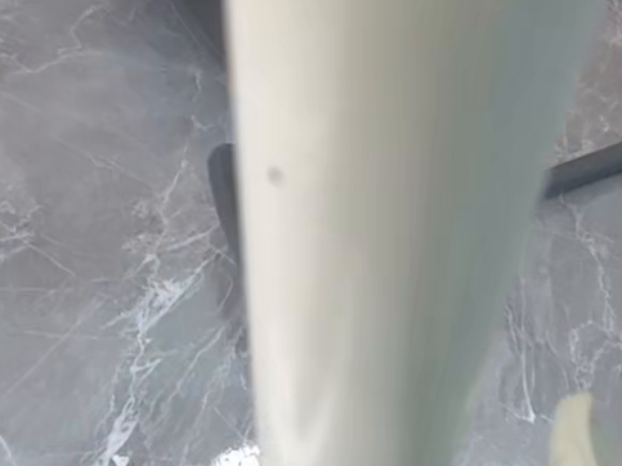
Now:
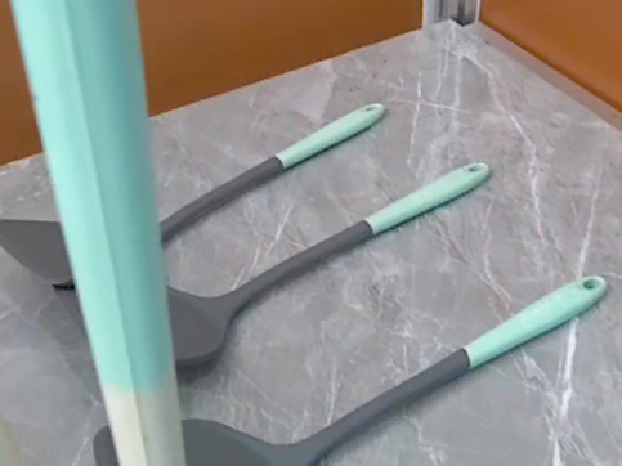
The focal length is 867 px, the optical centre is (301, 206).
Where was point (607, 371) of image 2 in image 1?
out of view
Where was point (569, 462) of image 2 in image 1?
out of view
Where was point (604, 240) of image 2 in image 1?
out of view
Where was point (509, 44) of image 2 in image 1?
out of view
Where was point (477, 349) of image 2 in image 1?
out of view
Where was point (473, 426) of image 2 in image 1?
out of view
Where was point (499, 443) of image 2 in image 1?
out of view
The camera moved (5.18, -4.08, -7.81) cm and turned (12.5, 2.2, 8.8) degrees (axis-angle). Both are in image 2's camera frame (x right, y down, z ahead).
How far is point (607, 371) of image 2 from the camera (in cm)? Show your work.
Match in image 1: out of view, so can't triangulate
Estimated depth ≈ 49.0 cm
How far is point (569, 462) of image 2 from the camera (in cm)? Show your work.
Match in image 1: out of view, so can't triangulate
Estimated depth ≈ 44.5 cm
